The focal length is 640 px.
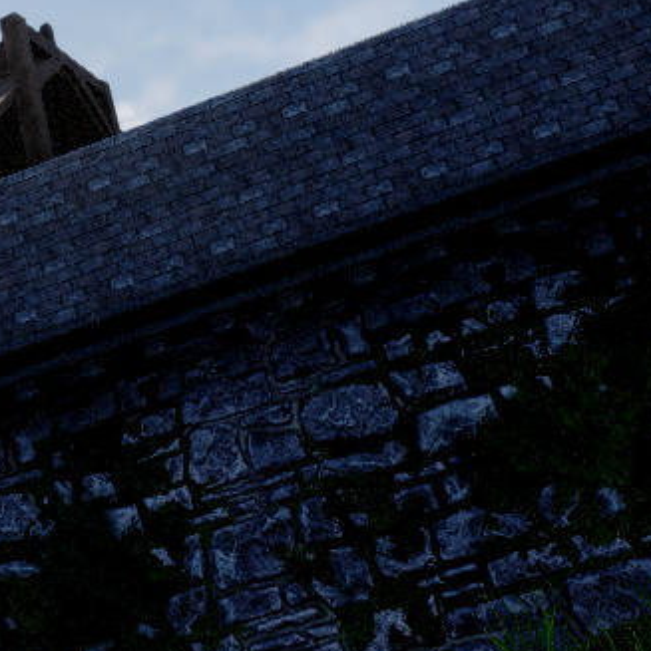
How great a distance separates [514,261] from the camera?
8.16 meters

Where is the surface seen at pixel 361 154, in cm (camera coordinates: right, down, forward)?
(47, -232, 826)

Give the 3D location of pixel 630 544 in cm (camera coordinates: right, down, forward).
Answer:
(361, 252, 791)

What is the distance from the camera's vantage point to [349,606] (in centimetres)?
857

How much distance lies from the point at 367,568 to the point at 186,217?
16.8 feet

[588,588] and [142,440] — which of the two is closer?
[588,588]

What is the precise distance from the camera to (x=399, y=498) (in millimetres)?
8486

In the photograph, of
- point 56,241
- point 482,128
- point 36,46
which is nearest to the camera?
point 482,128

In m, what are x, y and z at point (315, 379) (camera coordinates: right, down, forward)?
(-0.13, 0.66, 8.77)

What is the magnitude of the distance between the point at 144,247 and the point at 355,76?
3753mm

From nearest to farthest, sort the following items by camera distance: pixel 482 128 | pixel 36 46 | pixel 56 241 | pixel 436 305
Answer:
pixel 482 128, pixel 436 305, pixel 56 241, pixel 36 46

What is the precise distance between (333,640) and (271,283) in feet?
14.8

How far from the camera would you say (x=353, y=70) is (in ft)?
27.3

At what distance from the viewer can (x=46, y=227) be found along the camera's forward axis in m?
9.17

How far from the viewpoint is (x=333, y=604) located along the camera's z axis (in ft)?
28.2

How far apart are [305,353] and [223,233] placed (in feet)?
6.40

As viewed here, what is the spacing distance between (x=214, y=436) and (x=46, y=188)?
4324mm

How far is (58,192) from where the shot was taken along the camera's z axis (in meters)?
9.16

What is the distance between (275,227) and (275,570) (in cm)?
442

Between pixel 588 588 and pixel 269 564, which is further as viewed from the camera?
pixel 269 564

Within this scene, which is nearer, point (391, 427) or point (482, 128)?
point (482, 128)

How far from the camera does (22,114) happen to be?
408 inches

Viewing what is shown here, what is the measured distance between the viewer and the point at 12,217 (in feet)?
30.5
